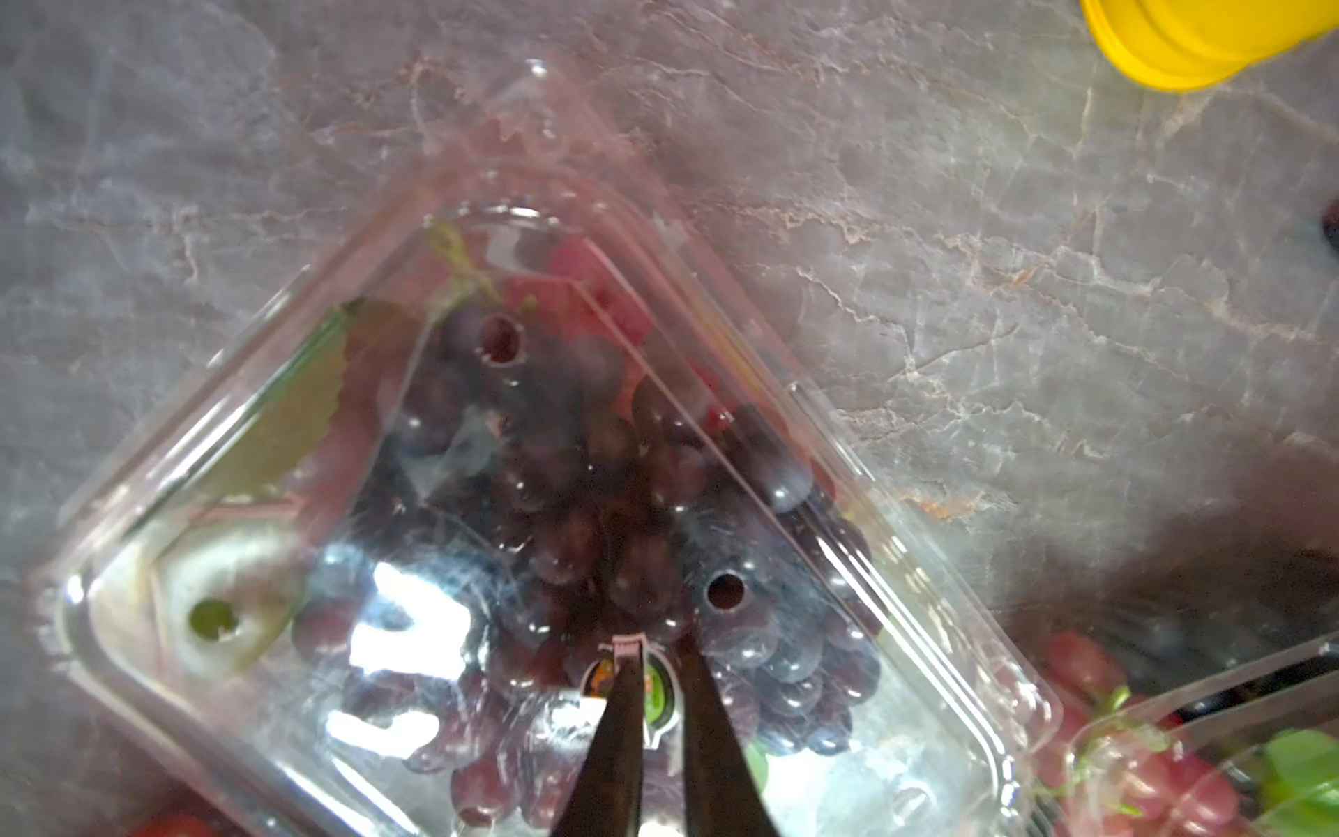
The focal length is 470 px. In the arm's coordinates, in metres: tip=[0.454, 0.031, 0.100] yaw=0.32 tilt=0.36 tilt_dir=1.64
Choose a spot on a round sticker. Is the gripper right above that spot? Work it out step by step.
Round sticker: at (657, 689)
Where the gripper would land: (665, 680)
Offset right in the image ≈ -0.002 m
Offset up in the image ≈ -0.002 m
Image right, in the arm's axes = (cos(yaw), sin(yaw)) = (cos(0.32), sin(0.32)) = (0.949, 0.315)
Image up, in the arm's axes = (-sin(yaw), cos(yaw)) = (-0.315, 0.949)
Move = offset right × image right + offset up × image up = -0.002 × (0.949, 0.315) + (-0.002) × (-0.315, 0.949) = (-0.001, -0.003) m
Goal = tip + move = (0.454, 0.031) + (-0.001, -0.003) = (0.453, 0.028) m
Distance to move = √((-0.001)² + (-0.003)²) = 0.003 m
Lined up (within 0.02 m)? 0.003 < 0.02, so yes
